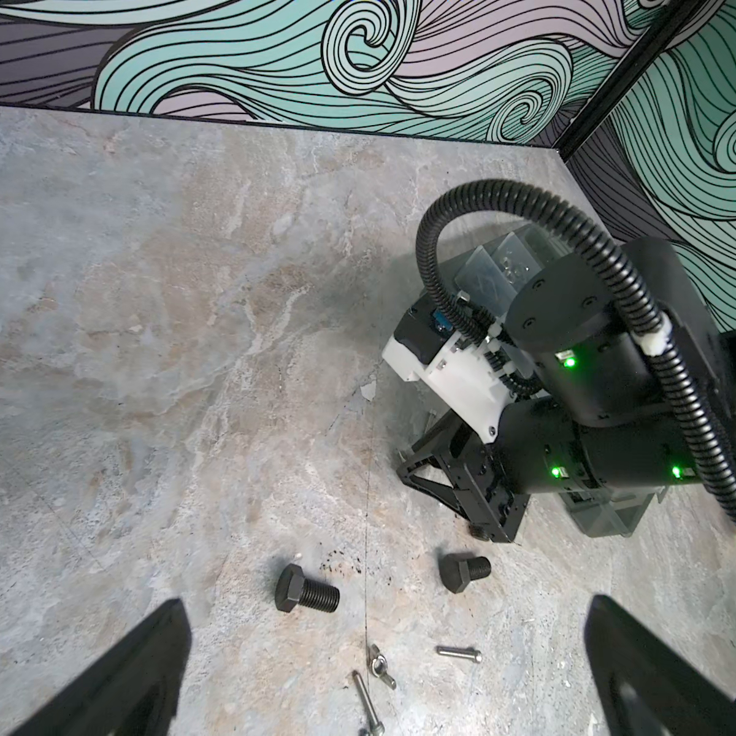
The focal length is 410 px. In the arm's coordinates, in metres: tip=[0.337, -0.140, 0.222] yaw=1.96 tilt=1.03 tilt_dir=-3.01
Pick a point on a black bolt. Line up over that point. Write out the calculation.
Black bolt: pixel (296, 591)
Spot straight below the gripper: (259, 618)
Error right in the picture ≈ 0.018 m
Error up in the picture ≈ 0.014 m
Picture right, in the arm's axes = (cos(yaw), sin(yaw)) = (cos(1.96), sin(1.96)) = (-0.379, 0.925)
Picture up, in the arm's axes = (-sin(yaw), cos(yaw)) = (-0.925, -0.379)
Move = error right * picture right + error up * picture up = 0.018 * (-0.379, 0.925) + 0.014 * (-0.925, -0.379) = (-0.020, 0.011) m
Goal = tip + move = (0.337, -0.140) + (-0.020, 0.011) = (0.317, -0.129) m
Length of the move = sqrt((-0.020)^2 + 0.011^2) = 0.023 m
Lined up to begin with (within 0.02 m)? 0.023 >= 0.02, so no
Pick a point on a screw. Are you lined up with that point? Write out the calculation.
Screw: pixel (472, 655)
Spot straight below the gripper: (259, 618)
Error right in the picture ≈ 0.159 m
Error up in the picture ≈ -0.023 m
Picture right, in the arm's axes = (cos(yaw), sin(yaw)) = (cos(1.96), sin(1.96)) = (-0.379, 0.925)
Picture up, in the arm's axes = (-sin(yaw), cos(yaw)) = (-0.925, -0.379)
Move = error right * picture right + error up * picture up = 0.159 * (-0.379, 0.925) + (-0.023) * (-0.925, -0.379) = (-0.039, 0.156) m
Goal = tip + move = (0.337, -0.140) + (-0.039, 0.156) = (0.298, 0.016) m
Length of the move = sqrt((-0.039)^2 + 0.156^2) = 0.161 m
Lined up (within 0.02 m)? 0.161 >= 0.02, so no
